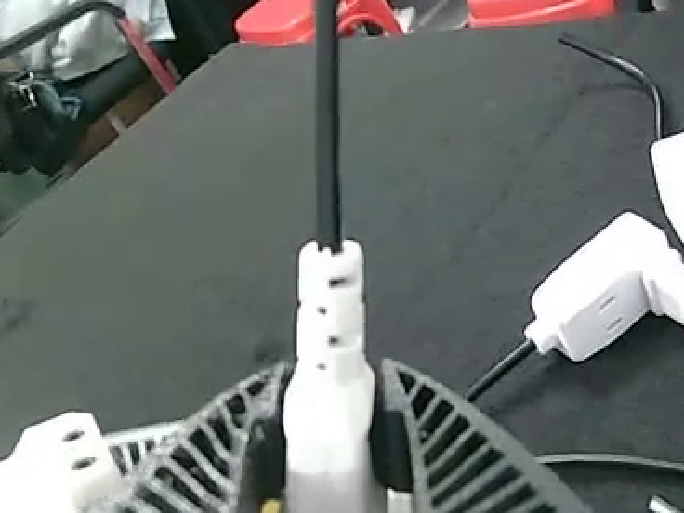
Q1. What's the distance to the upright plug at (x=328, y=491) from the camera position, in millimetres? Format: JSON
A1. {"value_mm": 114}

Q2. Identify the one closer to the camera: the surface at (x=77, y=445) or the surface at (x=657, y=499). Format: JSON
A2. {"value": "surface at (x=77, y=445)"}

Q3. Find the distance between the surface at (x=77, y=430) and the camera. (in millimetres) Format: JSON
A3. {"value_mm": 162}

Q4. which one closer to camera, the surface at (x=450, y=183) or the surface at (x=565, y=439)? Format: JSON
A4. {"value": "surface at (x=565, y=439)"}

